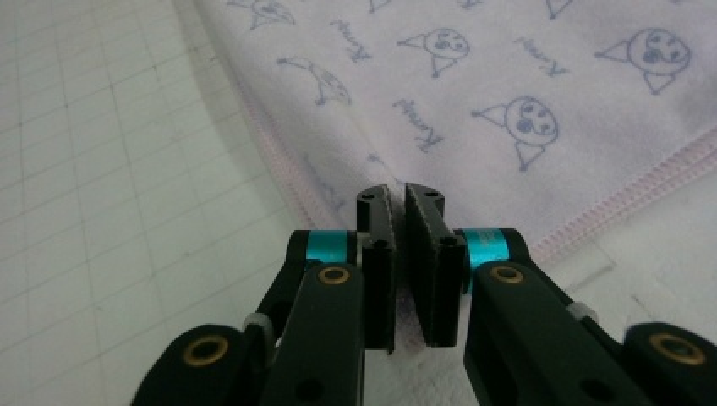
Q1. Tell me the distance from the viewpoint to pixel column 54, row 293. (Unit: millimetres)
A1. Around 137 mm.

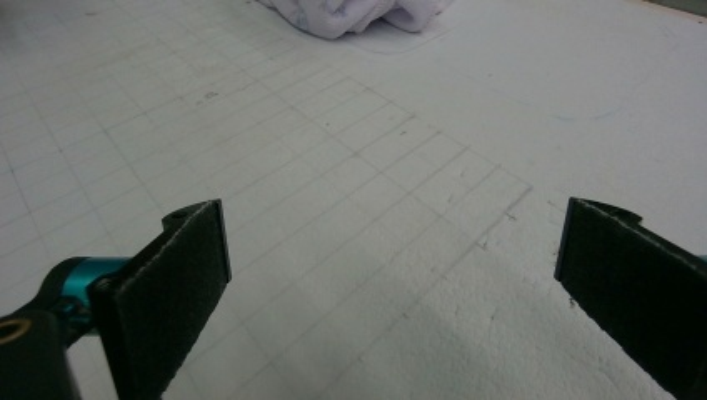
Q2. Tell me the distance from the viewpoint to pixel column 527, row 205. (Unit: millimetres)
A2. Around 173 mm.

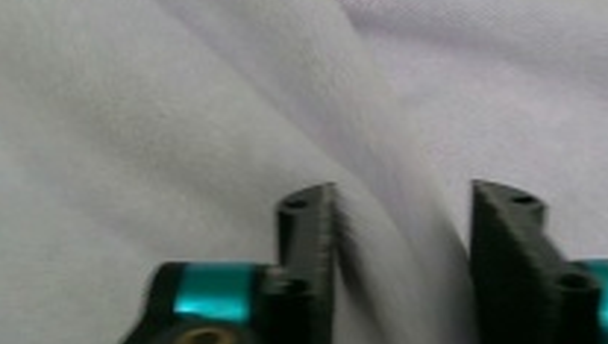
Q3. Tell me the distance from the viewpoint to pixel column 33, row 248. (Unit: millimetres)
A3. Around 155 mm.

